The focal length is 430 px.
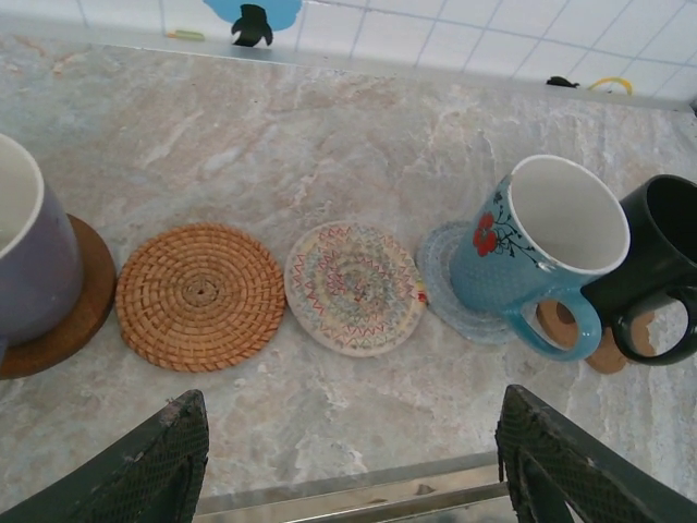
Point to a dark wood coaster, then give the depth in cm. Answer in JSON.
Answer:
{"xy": [82, 311], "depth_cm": 25.1}

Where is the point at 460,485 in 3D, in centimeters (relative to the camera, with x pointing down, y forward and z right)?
(13.6, 26.1, 6.9)

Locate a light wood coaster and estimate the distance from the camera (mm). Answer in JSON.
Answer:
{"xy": [561, 320], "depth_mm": 339}

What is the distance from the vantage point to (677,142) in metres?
0.519

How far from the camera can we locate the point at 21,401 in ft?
0.763

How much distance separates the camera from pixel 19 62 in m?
0.340

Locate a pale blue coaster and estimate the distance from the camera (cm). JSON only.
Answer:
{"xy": [436, 274], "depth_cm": 33.2}

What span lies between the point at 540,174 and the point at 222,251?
21.8 cm

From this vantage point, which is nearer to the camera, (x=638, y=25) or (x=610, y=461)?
(x=610, y=461)

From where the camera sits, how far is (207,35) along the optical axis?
42.9cm

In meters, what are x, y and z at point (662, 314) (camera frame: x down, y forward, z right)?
(0.045, 0.377, 0.282)

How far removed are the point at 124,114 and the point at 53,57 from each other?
0.084 meters

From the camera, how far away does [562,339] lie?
331 mm

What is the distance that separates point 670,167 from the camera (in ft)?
1.606

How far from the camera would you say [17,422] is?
0.749ft

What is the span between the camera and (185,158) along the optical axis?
334 mm

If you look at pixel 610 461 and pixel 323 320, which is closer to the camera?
pixel 610 461

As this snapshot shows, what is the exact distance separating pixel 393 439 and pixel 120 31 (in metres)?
0.442

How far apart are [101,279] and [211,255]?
0.069 meters

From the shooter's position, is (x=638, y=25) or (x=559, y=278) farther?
(x=638, y=25)
